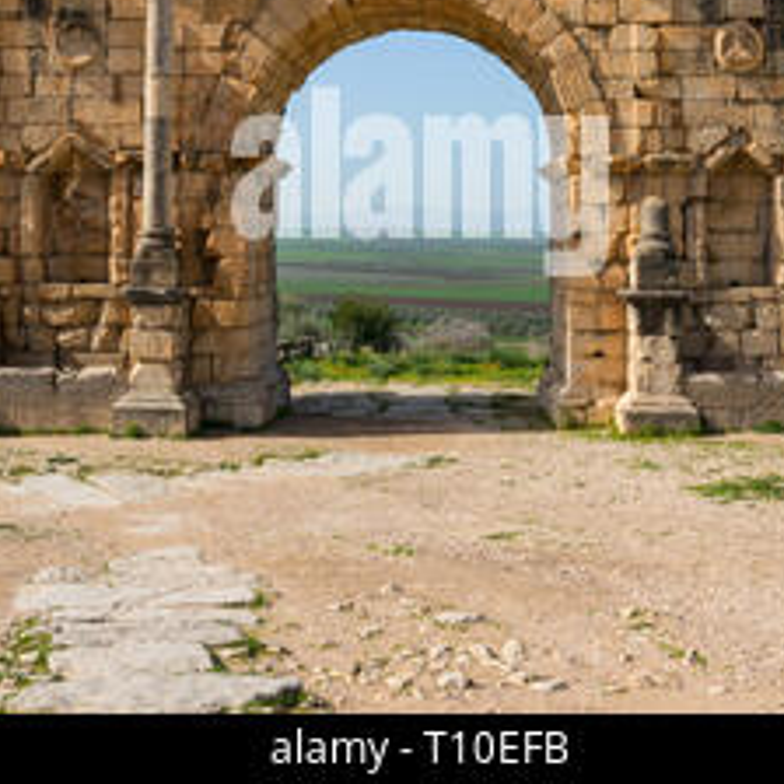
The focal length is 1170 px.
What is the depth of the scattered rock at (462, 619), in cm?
539.1
